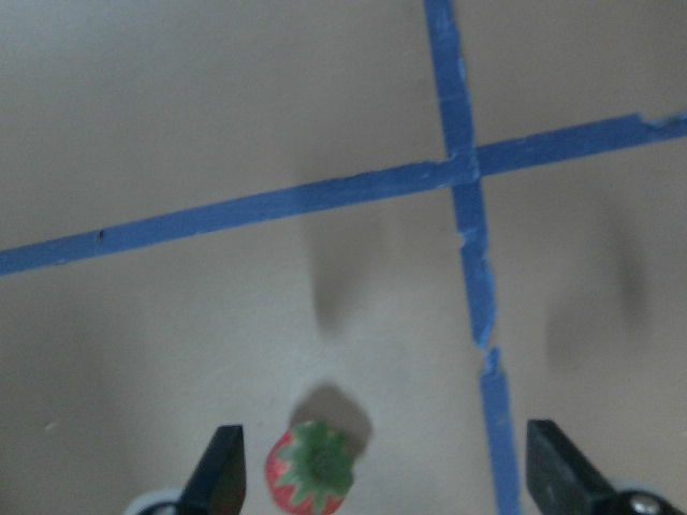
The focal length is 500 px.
The strawberry at (x=309, y=470) is located 3.4 cm from the end effector's fingertips.
